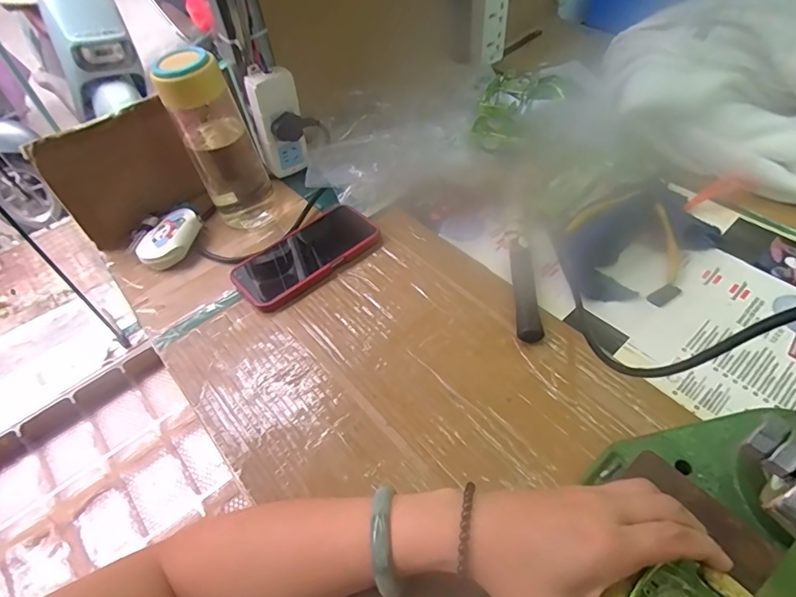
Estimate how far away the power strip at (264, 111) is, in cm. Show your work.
Edge pixels: (262, 71), (287, 176)
Actual size ≈ 13.7 cm
Size in pixels = √((287 − 262)² + (176 − 71)²) = 108 px
Focal length ≈ 470 px
Distance = focal length × actual size / size in pixels = 470 × 13.7 / 108 = 59.6 cm
